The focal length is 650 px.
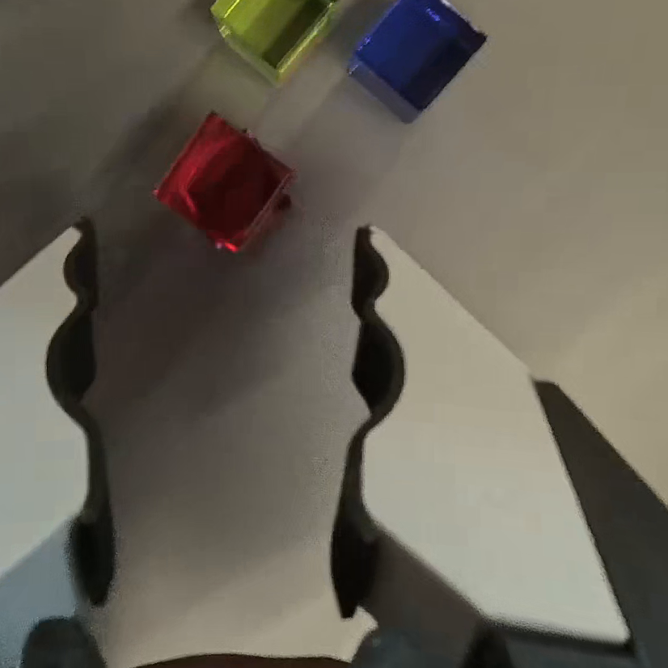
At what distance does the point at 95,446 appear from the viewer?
3.04 inches

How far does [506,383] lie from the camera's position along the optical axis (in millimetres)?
96

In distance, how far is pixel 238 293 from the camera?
0.200 meters

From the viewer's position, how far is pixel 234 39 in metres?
0.178

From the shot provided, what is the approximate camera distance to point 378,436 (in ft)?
0.277

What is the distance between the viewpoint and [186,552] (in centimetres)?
21.2

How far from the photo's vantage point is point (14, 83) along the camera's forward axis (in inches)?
7.30

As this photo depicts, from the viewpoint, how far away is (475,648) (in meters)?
0.069

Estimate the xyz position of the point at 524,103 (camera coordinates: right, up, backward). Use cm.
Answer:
(5.2, 6.7, -19.5)

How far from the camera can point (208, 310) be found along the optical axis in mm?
200
